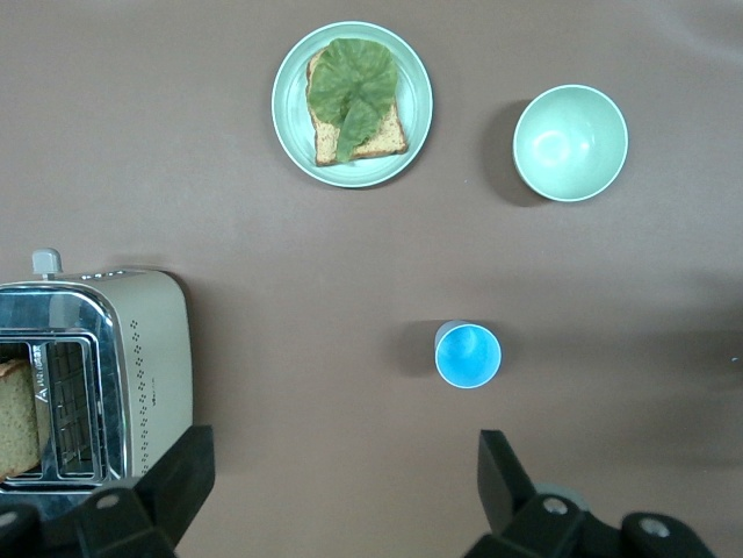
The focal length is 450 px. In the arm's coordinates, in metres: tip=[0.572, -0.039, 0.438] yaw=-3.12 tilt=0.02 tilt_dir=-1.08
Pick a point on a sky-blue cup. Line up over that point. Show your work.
Sky-blue cup: pixel (468, 351)
Spot straight below the gripper: (371, 306)
Gap right in the image ~ 0.128 m
Gap up in the image ~ -0.060 m
Image right, in the arm's axes = (cos(yaw), sin(yaw)) = (cos(-3.12), sin(-3.12)) = (-1.000, -0.022)
Image up, in the arm's axes = (-sin(yaw), cos(yaw)) = (0.022, -1.000)
Move = gap right * image right + gap up * image up = 0.128 * (-1.000, -0.022) + (-0.060) * (0.022, -1.000) = (-0.129, 0.057) m
Goal = tip + move = (0.572, -0.039) + (-0.129, 0.057) = (0.443, 0.018) m
Length of the move = sqrt((-0.129)**2 + 0.057**2) = 0.141 m
Already lined up (within 0.02 m)? 0.141 >= 0.02, so no
